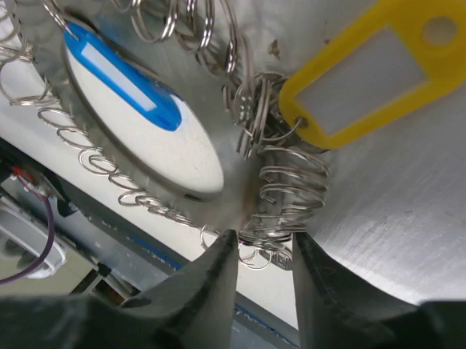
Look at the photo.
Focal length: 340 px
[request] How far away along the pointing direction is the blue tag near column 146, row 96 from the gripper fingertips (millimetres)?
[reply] 22 mm.
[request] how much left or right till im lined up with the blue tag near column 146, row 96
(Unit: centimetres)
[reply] Left: 4.1 cm.
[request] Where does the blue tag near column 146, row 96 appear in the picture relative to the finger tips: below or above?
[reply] Above.
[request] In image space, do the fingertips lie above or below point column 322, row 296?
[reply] Above.
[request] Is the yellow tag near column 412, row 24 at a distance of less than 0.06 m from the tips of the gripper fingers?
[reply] No.
